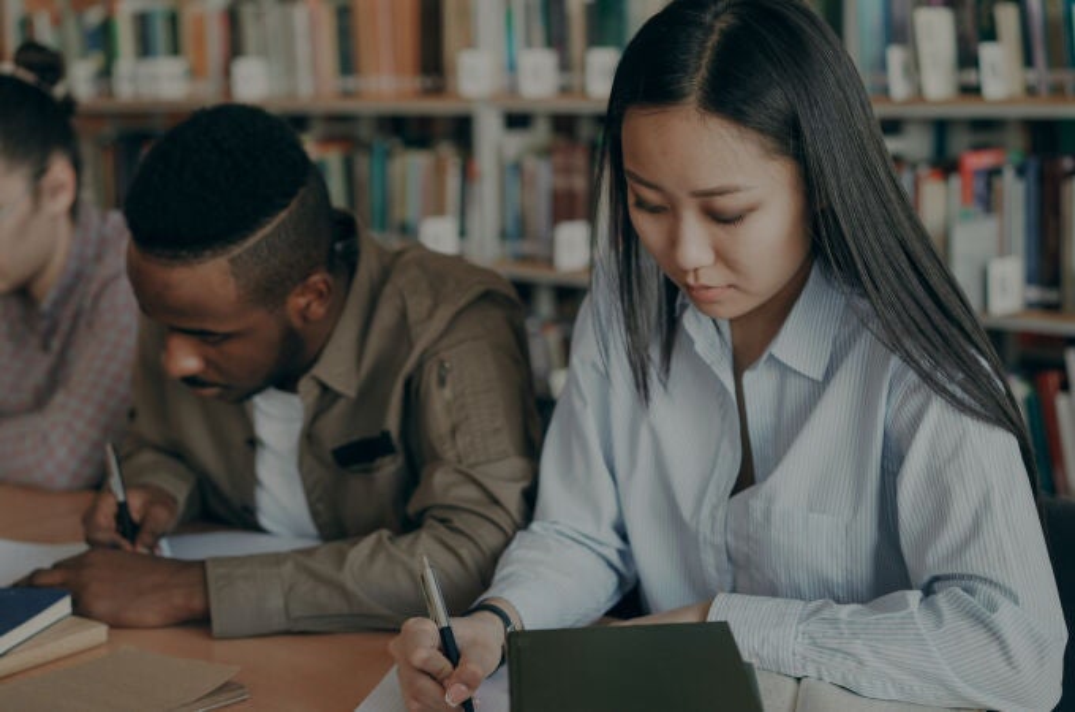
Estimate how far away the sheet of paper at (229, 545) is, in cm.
152.6
